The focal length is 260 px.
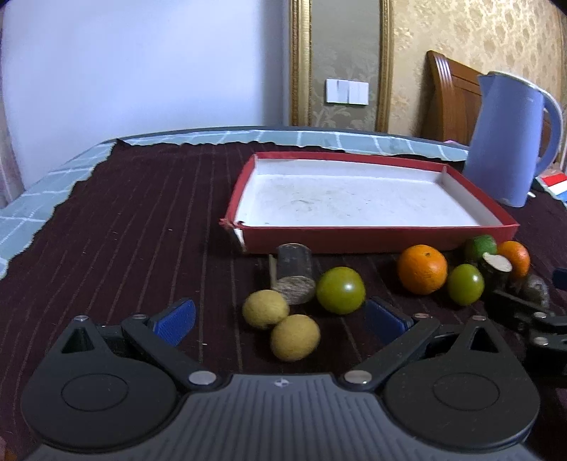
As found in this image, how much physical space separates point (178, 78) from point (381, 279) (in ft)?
3.118

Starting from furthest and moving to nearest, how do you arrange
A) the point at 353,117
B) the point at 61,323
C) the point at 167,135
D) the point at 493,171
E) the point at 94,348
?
the point at 353,117
the point at 167,135
the point at 493,171
the point at 61,323
the point at 94,348

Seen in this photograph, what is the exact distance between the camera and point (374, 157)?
0.370 m

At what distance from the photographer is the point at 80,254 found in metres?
0.232

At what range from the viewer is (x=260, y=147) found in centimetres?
49.7

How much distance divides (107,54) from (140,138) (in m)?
0.452

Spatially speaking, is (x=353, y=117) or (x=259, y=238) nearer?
(x=259, y=238)

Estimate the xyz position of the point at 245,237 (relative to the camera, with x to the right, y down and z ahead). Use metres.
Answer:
(-0.029, 0.001, 0.219)

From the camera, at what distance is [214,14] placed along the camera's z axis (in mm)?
676

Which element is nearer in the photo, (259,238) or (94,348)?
(94,348)

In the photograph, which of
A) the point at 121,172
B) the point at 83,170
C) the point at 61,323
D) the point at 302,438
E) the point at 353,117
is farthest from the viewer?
the point at 353,117

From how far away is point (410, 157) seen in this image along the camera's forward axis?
1.514ft

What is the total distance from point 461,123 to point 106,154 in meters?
1.360

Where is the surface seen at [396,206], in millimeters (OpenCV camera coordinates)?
(145, -37, 309)

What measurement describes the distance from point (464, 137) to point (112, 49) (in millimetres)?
1528

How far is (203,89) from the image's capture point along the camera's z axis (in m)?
0.832

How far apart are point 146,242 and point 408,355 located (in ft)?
0.847

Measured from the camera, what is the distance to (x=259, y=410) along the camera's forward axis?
0.160ft

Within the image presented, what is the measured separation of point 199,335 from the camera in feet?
0.548

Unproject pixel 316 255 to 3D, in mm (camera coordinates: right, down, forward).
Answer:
(32, 17, 236)

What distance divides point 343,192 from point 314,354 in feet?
0.766

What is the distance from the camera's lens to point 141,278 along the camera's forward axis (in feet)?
0.681

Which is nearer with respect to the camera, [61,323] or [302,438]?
[302,438]
